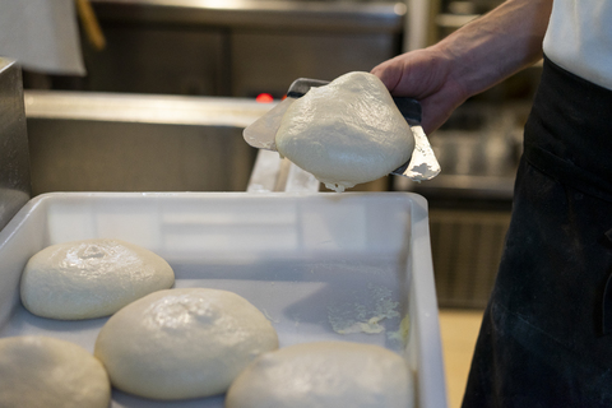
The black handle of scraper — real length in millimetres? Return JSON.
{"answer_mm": 149}
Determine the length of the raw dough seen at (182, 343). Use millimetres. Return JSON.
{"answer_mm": 144}
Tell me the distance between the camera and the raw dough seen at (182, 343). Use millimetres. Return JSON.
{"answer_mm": 660}
